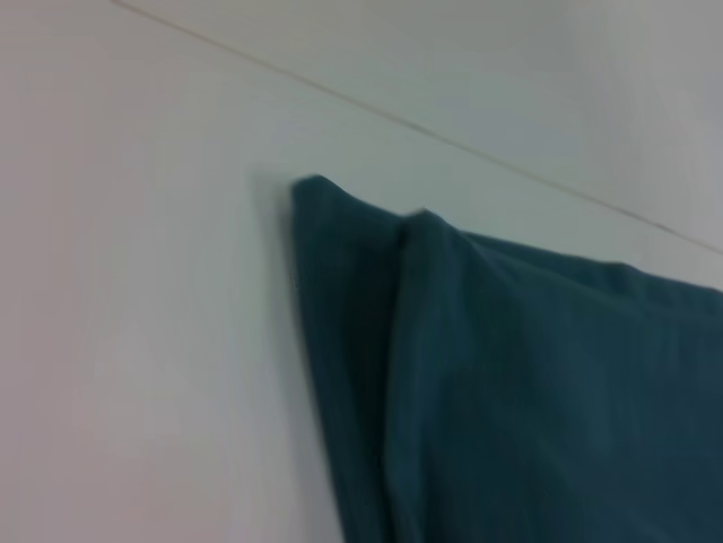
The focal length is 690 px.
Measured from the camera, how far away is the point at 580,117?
430mm

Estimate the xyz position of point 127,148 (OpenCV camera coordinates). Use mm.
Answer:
(-76, -43, 233)

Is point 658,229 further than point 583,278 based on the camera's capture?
Yes

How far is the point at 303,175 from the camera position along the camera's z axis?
0.890 ft

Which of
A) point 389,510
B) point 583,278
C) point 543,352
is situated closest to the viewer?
point 389,510

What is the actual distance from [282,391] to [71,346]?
62 mm

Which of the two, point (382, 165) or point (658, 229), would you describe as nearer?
point (382, 165)

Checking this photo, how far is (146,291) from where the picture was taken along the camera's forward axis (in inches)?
8.15

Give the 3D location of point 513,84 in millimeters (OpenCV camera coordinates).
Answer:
(94, -113, 409)

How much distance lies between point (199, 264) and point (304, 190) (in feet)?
0.194

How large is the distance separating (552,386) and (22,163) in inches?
8.05

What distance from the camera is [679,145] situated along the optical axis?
488 millimetres

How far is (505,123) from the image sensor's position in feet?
1.239

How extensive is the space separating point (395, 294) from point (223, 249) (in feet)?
0.215

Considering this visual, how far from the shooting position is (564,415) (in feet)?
0.876

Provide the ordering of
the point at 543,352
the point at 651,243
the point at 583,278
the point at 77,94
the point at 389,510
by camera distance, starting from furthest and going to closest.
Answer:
the point at 651,243
the point at 583,278
the point at 543,352
the point at 77,94
the point at 389,510

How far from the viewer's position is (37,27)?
24.3 centimetres

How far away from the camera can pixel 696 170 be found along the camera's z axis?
0.478 metres

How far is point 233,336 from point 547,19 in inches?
15.15

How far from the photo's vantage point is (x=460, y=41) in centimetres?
40.5

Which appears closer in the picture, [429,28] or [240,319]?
[240,319]

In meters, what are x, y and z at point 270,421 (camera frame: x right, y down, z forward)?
(-0.025, 0.043, 0.204)

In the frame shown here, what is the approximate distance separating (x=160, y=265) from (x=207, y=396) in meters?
0.045
